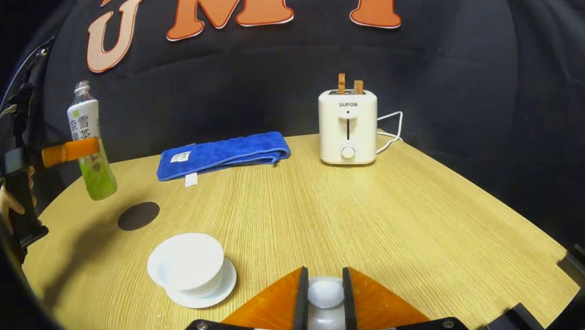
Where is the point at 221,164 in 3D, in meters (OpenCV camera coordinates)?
(-0.180, -0.003, 0.551)

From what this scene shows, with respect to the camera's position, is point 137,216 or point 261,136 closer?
point 137,216

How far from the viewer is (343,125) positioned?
47.6 cm

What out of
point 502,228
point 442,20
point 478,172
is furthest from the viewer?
point 478,172

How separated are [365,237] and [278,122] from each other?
52.4 centimetres

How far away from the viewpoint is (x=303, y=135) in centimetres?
74.1

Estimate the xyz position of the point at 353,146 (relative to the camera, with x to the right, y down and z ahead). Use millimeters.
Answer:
(135, -47, 486)

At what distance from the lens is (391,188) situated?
1.290ft

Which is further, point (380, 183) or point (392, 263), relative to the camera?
point (380, 183)

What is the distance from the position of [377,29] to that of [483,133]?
53.4 centimetres

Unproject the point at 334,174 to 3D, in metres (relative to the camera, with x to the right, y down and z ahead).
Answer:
(0.088, 0.024, 0.476)

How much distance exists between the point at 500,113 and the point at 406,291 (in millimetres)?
758

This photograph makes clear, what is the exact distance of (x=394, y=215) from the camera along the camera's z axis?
309mm

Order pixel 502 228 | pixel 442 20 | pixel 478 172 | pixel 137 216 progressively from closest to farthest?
pixel 502 228
pixel 137 216
pixel 442 20
pixel 478 172

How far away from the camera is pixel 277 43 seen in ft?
1.849

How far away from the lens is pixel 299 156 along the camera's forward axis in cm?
60.0

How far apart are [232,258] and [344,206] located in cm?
19.5

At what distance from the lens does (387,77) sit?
637 mm

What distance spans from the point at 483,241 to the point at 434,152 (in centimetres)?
59.3

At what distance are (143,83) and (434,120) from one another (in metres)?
1.004

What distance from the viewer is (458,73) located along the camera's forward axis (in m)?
0.544

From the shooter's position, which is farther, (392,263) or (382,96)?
(382,96)

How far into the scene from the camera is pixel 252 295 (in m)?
0.197
